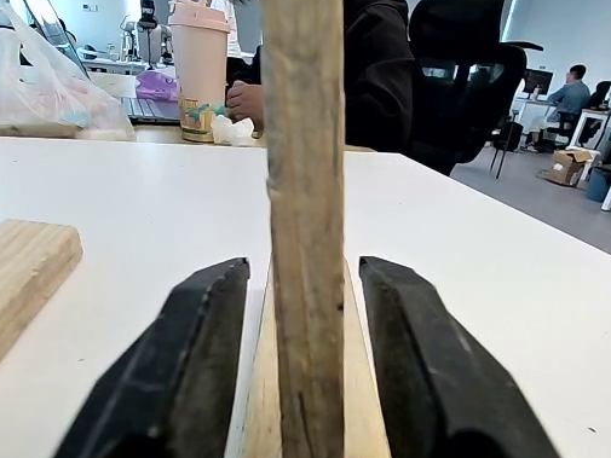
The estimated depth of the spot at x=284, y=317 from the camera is 6 cm.
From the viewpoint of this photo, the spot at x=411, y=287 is 7 cm away.
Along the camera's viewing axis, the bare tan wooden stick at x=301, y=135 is 6 cm out.
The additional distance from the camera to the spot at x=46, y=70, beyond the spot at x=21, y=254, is 31 cm.
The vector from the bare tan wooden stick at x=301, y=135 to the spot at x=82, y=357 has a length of 14 cm.
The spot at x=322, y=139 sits 6 cm from the camera.
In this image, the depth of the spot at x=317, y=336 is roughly 6 cm.
